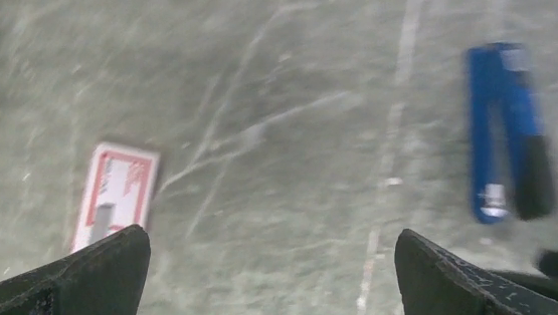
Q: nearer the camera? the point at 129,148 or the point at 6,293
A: The point at 6,293
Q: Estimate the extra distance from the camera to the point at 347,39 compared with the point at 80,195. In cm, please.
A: 7.5 cm
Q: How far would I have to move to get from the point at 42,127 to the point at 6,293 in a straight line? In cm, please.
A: 19.6 cm
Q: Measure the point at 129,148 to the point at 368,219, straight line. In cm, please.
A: 18.2 cm
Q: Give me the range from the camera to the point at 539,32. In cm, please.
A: 41.7 cm
